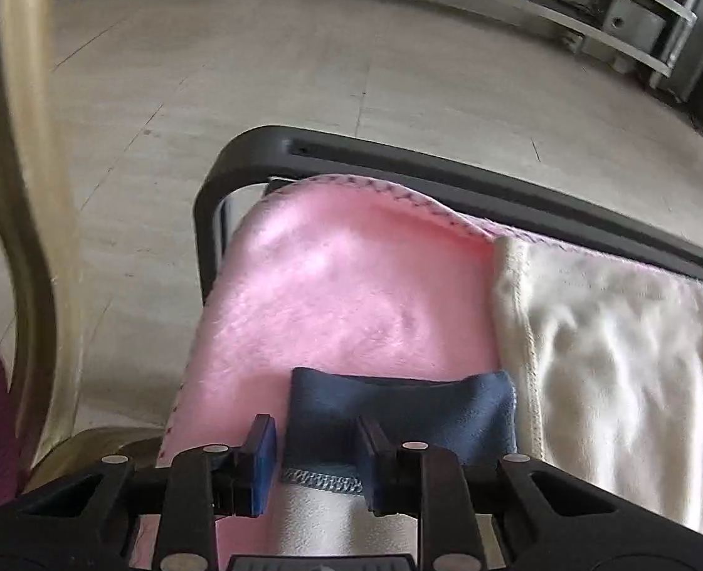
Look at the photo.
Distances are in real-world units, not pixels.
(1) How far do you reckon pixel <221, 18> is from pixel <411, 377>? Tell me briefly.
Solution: 1.584 m or so.
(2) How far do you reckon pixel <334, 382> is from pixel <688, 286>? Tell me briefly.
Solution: 0.241 m or so.
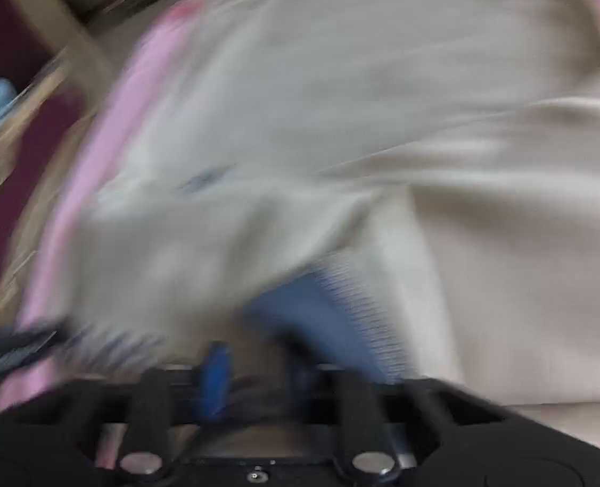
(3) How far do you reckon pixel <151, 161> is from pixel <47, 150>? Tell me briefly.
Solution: 0.220 m or so.
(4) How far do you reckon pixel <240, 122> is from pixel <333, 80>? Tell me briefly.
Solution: 0.072 m or so.
